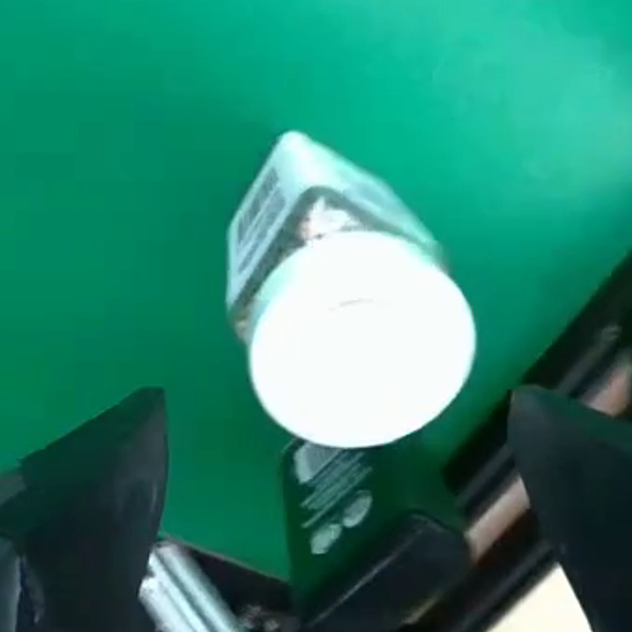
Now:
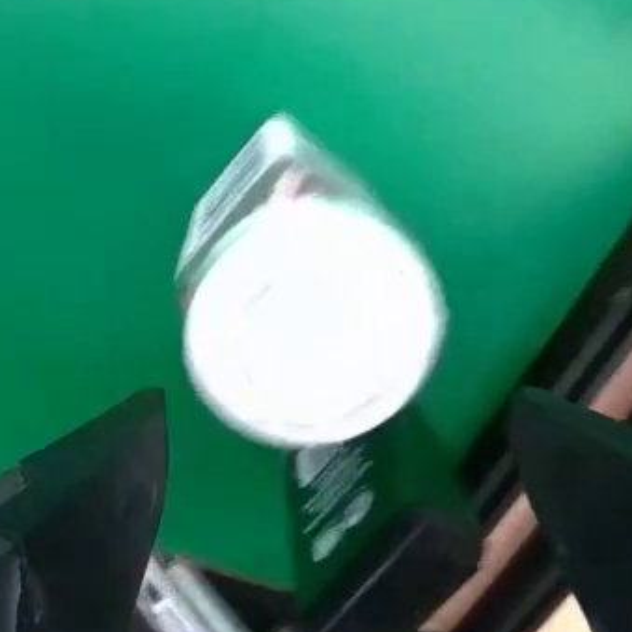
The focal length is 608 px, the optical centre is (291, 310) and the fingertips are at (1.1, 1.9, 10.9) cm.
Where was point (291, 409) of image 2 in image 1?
[327, 421]
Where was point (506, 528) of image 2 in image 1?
[488, 520]
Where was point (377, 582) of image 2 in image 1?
[371, 581]
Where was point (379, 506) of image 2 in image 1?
[377, 510]
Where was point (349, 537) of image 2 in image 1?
[347, 537]
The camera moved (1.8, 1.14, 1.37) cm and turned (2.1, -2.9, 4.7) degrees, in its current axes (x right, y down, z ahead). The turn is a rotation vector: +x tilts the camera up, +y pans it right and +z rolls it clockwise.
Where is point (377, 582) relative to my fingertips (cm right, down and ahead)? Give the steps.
Match in image 1: (371, 581)
Lens distortion: small
With the camera's turn undone = (371, 581) rotated by (-2.1, 2.9, -4.7) degrees = (428, 602)
Shift in x = 428 − 377 = 51 px
Pixels from centre = 428 − 291 = 137 px
Depth = (focal length × move right − pixels from centre × move ahead) / shift = (608 × 1.8 − 137 × 1.37) / 51 = (1094.4 − 187.69) / 51 = 906.71 / 51 = 17.8 cm
Right of the camera = (x − centre x) × depth / focal length = (377 − 291) × 17.8 / 608 = 2.5 cm
Down from the camera = (y − centre y) × depth / focal length = (582 − 310) × 17.8 / 608 = 8.0 cm
From the fingertips = (right, down, depth) − fingertips = (2.5, 8.0, 17.8) − (1.1, 1.9, 10.9) = (1.4, 6.1, 6.9) cm
Between the fingers? no
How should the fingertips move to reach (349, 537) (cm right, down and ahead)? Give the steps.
Match in image 1: (347, 537)
Lens distortion: small
With the camera's turn undone = (347, 537) rotated by (-2.1, 2.9, -4.7) degrees = (399, 558)
Shift in x = 399 − 349 = 50 px
Pixels from centre = 399 − 291 = 108 px
Depth = (focal length × move right − pixels from centre × move ahead) / shift = (608 × 1.8 − 108 × 1.37) / 50 = (1094.4 − 147.96) / 50 = 946.44 / 50 = 18.9 cm
Right of the camera = (x − centre x) × depth / focal length = (349 − 291) × 18.9 / 608 = 1.8 cm
Down from the camera = (y − centre y) × depth / focal length = (537 − 310) × 18.9 / 608 = 7.1 cm
From the fingertips = (right, down, depth) − fingertips = (1.8, 7.1, 18.9) − (1.1, 1.9, 10.9) = (0.7, 5.2, 8.0) cm
Between the fingers? no
